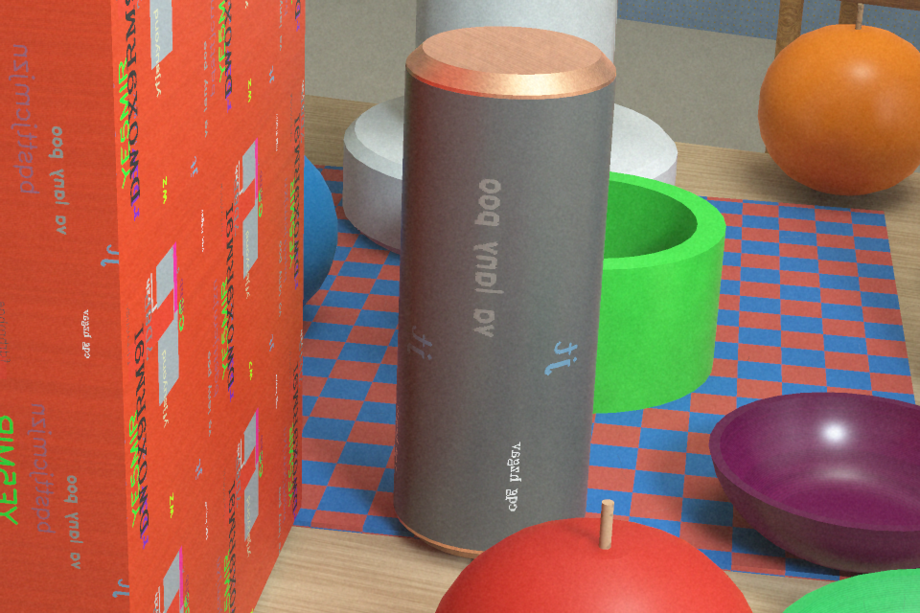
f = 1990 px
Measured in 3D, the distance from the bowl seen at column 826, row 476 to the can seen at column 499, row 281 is 13.3 centimetres.
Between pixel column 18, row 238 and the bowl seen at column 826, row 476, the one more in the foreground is pixel column 18, row 238.
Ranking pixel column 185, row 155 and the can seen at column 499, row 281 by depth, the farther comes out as the can seen at column 499, row 281.
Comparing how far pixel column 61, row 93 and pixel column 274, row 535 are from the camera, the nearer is pixel column 61, row 93.
